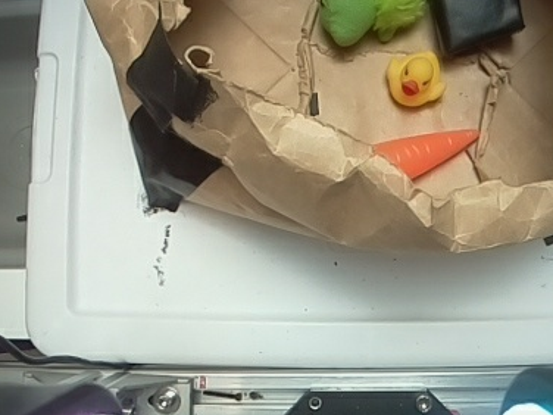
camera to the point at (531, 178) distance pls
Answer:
Roughly 28.7 cm.
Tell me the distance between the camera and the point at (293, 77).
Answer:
Roughly 30.9 cm.
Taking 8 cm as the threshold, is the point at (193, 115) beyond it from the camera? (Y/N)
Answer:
Y.
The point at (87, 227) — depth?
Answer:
Roughly 30.2 cm.
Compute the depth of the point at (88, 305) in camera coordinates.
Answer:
Roughly 29.5 cm.
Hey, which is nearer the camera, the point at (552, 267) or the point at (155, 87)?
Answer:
The point at (155, 87).
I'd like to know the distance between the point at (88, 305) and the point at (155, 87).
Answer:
Roughly 16.1 cm.
